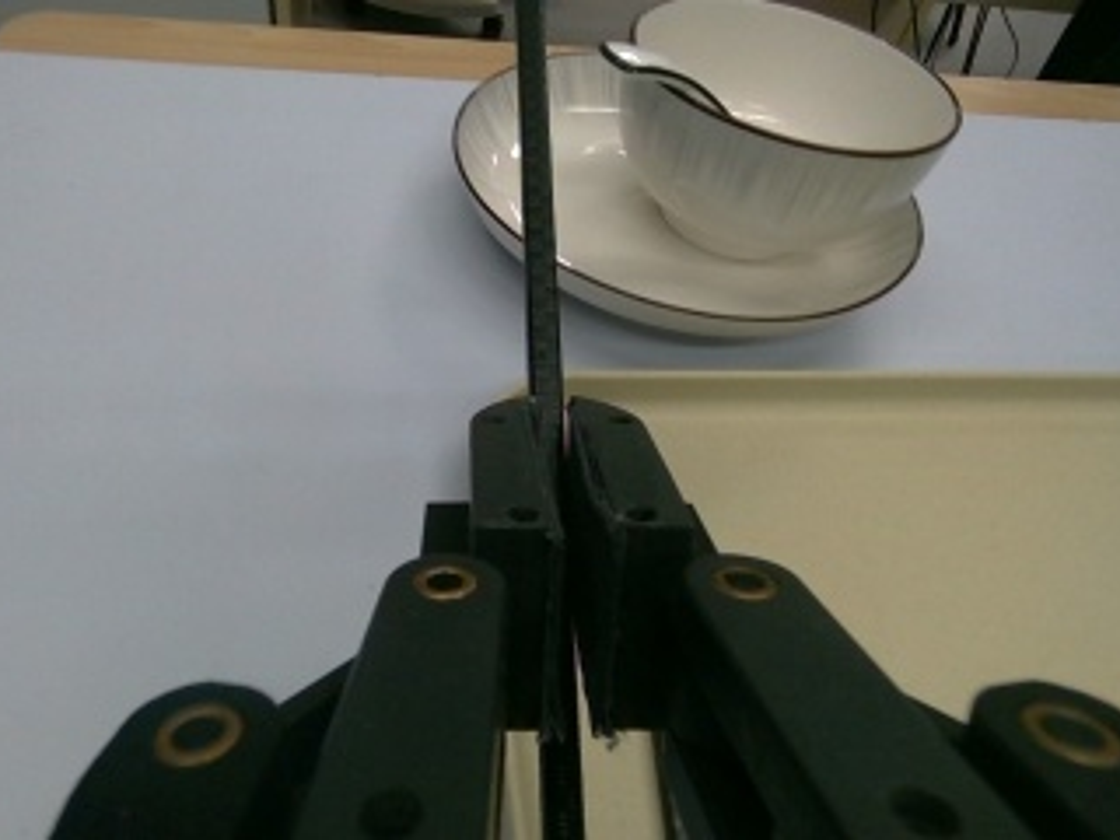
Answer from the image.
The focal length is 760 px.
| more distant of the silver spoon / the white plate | The white plate |
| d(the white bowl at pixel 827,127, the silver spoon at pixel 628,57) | 12.5 centimetres |
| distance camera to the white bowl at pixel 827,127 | 30.0 centimetres |
